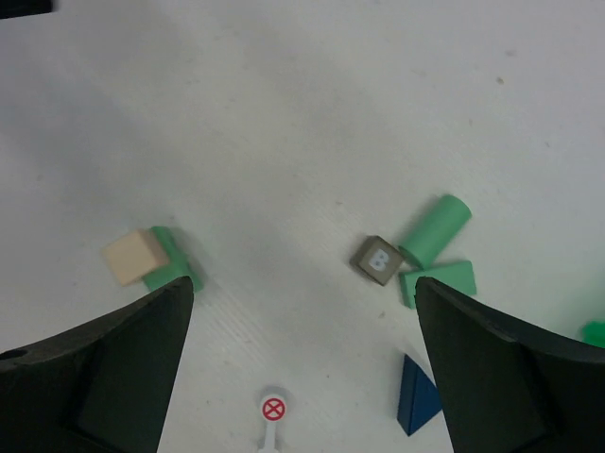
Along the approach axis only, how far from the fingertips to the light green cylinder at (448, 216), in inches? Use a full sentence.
Projected onto the approach axis, the distance from the fingertips to the light green cylinder at (448, 216) comes to 4.6 in.
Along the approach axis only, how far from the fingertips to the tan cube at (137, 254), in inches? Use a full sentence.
Projected onto the approach axis, the distance from the fingertips to the tan cube at (137, 254) comes to 2.6 in.
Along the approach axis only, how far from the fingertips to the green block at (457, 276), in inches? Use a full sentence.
Projected onto the approach axis, the distance from the fingertips to the green block at (457, 276) comes to 3.4 in.
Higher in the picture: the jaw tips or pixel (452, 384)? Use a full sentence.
The jaw tips are higher in the picture.
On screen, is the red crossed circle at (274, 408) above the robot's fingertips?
No.
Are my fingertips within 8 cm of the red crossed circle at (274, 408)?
No
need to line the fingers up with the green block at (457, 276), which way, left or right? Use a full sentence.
Relative to the end effector, the green block at (457, 276) falls on the right.
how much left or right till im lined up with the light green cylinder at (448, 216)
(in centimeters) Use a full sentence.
Measured left/right from the fingertips, the light green cylinder at (448, 216) sits 11.2 cm right.
